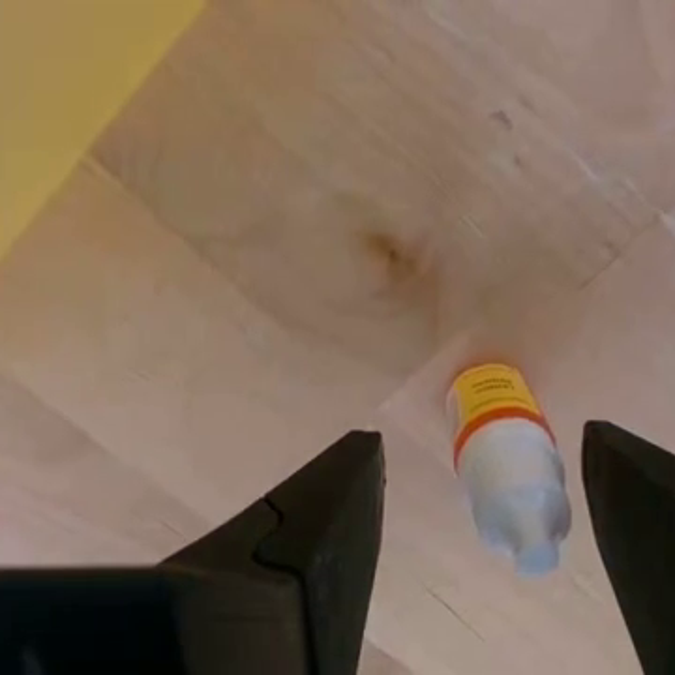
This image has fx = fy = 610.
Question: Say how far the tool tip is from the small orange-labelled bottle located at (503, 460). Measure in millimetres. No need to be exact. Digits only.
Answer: 11

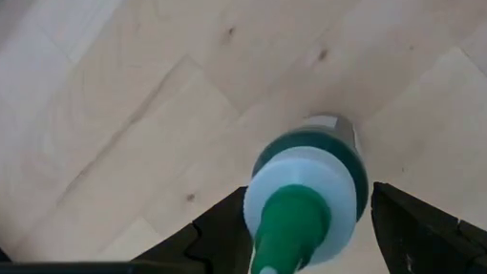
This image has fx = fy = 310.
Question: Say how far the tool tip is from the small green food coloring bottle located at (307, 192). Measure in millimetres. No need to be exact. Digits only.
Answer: 30

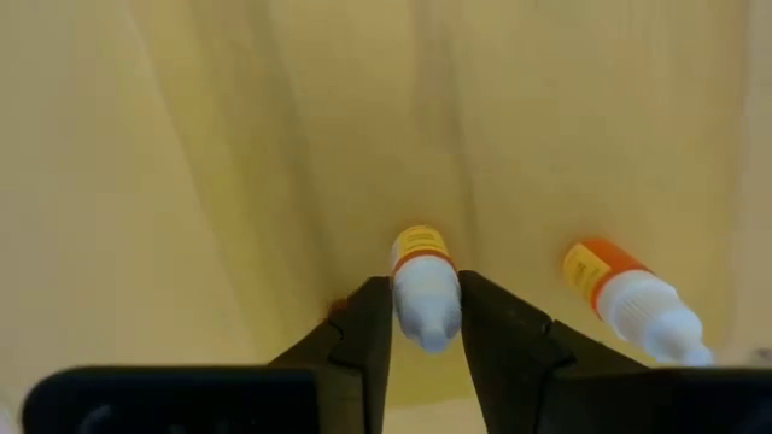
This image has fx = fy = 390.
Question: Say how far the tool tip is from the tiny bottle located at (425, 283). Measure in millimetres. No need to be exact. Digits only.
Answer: 16

